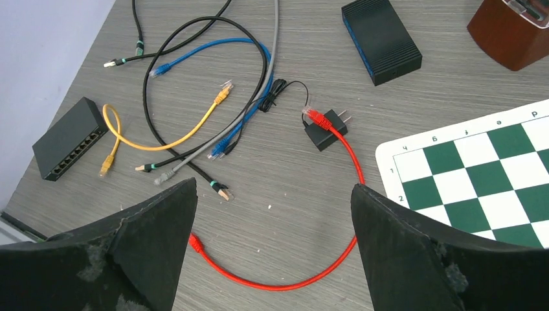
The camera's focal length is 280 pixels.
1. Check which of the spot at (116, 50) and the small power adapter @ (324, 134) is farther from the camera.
The spot at (116, 50) is deeper.
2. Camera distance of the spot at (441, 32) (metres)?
0.400m.
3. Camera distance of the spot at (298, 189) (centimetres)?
The spot at (298, 189) sits about 40.0cm away.
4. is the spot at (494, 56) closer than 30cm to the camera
Nope
